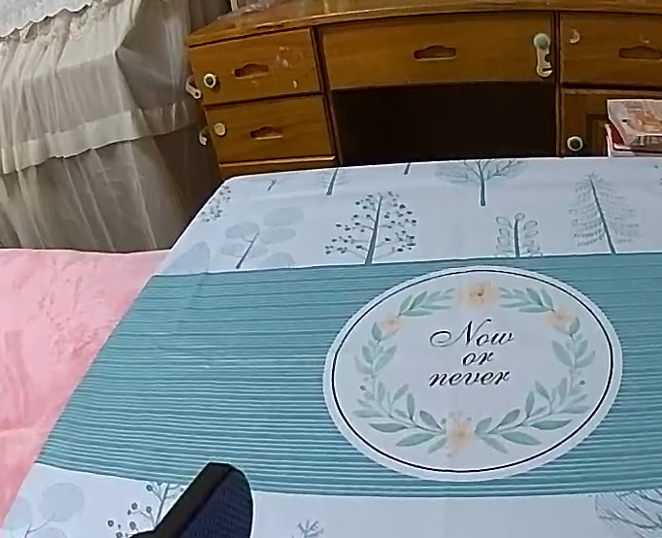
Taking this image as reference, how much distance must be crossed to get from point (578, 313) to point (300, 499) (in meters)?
0.24

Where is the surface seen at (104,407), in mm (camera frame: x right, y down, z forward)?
(-187, 105, 449)

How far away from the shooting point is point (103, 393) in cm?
46.2

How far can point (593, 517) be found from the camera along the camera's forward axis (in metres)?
0.28

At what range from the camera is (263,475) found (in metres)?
0.36

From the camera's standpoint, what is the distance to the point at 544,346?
1.273ft

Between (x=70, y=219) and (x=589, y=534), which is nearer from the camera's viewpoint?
(x=589, y=534)

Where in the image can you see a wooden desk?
[451, 51]

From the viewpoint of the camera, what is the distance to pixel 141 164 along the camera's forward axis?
4.703ft

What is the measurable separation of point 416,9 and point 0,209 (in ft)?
4.43

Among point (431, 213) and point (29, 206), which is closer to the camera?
point (431, 213)

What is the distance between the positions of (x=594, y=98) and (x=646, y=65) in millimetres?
129

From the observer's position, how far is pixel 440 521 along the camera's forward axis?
0.30m

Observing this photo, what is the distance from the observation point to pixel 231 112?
138.6 centimetres

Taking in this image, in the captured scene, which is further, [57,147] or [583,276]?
[57,147]

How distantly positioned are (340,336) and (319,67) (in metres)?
0.95

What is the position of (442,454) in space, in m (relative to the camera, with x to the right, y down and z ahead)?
(0.063, 0.110, 0.337)

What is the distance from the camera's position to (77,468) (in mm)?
400
